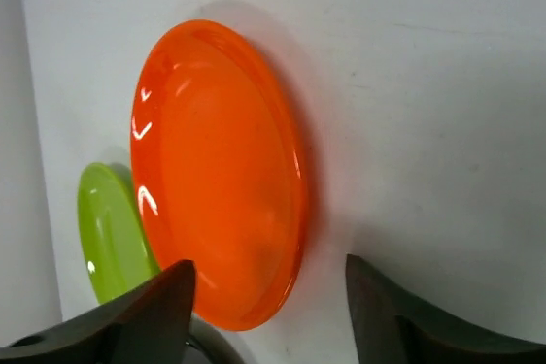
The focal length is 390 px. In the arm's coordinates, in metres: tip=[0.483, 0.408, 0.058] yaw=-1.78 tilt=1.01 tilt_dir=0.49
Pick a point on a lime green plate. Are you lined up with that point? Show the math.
Lime green plate: pixel (119, 261)
Going straight down, the gripper lands at: (287, 261)
Offset right in the picture ~ -0.217 m
Offset up in the picture ~ -0.047 m
Picture right, in the arm's axes = (cos(yaw), sin(yaw)) = (cos(-1.78), sin(-1.78)) = (-0.208, -0.978)
Picture up, in the arm's axes = (-sin(yaw), cos(yaw)) = (0.978, -0.208)
Move = offset right * picture right + offset up * picture up = -0.217 * (-0.208, -0.978) + (-0.047) * (0.978, -0.208) = (-0.001, 0.222) m
Target = tip + move = (0.483, 0.408) + (-0.001, 0.222) = (0.482, 0.630) m
Distance to move = sqrt((-0.001)**2 + 0.222**2) = 0.222 m
Lined up (within 0.02 m)? 0.222 >= 0.02, so no
